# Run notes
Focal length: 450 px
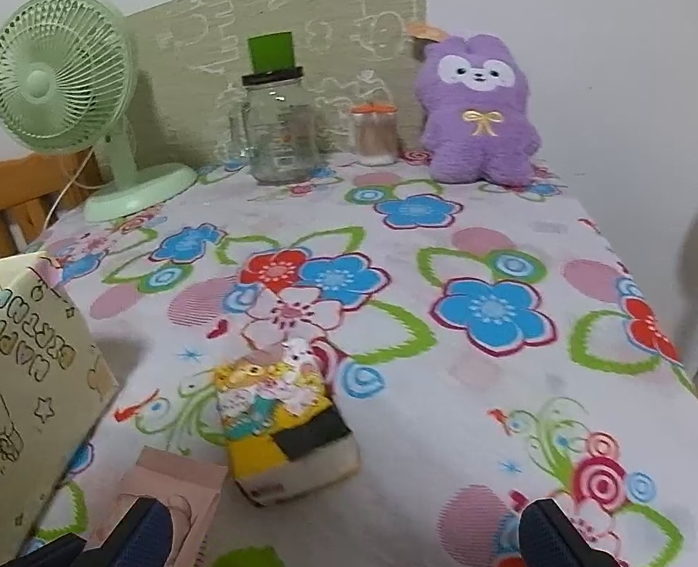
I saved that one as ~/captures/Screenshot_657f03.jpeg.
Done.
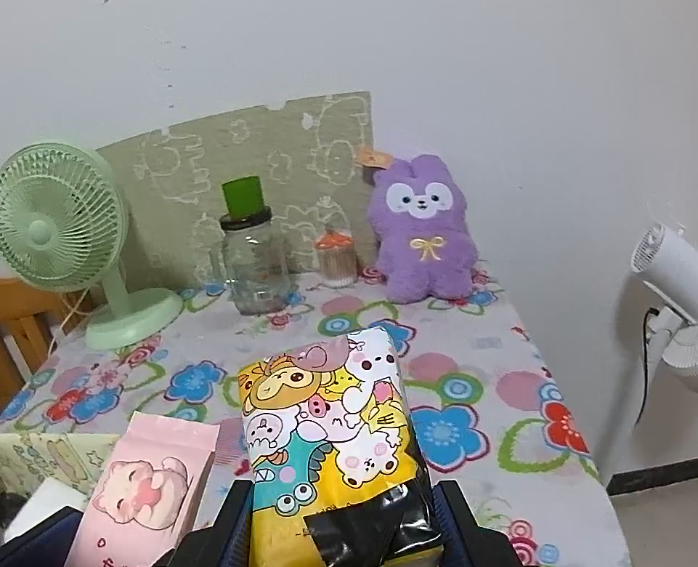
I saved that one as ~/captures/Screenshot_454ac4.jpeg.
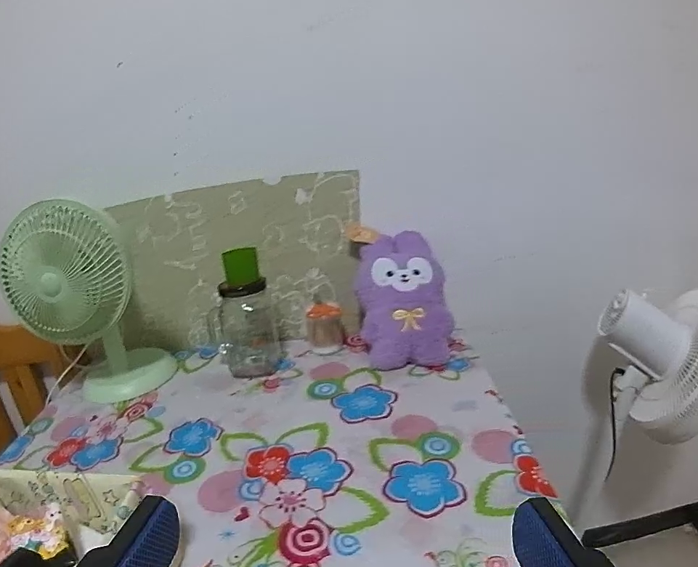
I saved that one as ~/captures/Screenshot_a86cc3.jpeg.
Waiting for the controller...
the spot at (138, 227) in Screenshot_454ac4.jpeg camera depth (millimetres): 719
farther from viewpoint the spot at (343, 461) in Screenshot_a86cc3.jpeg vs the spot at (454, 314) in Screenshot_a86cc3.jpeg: spot at (454, 314) in Screenshot_a86cc3.jpeg
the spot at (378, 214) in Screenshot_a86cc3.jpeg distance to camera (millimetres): 736
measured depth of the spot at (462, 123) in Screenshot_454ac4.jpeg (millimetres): 646
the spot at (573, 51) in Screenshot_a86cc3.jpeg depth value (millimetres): 657
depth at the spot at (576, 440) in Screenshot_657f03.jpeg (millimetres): 183
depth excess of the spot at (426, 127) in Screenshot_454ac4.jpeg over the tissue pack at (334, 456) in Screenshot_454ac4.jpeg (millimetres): 543
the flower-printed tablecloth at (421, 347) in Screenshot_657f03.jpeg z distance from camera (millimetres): 249
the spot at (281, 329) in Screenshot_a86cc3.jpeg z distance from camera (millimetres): 781
